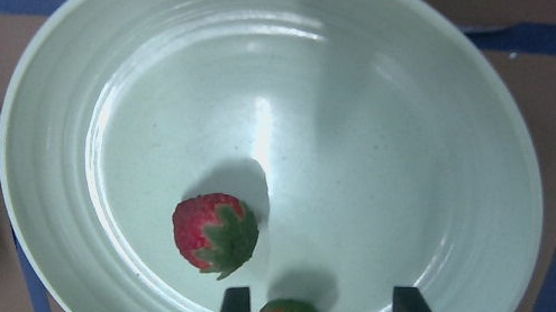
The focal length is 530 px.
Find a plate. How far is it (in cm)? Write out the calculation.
Position in the image: (272, 76)
Endpoints: (10, 86), (532, 266)
Size in pixels = √((532 - 10)² + (266 - 86)²) = 552 px
Actual size ≈ 18.7 cm
Depth = focal length · actual size / size in pixels = 530 · 18.7 / 552 = 18.0 cm
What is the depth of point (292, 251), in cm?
21.9
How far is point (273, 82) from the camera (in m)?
0.18
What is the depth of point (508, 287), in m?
0.19
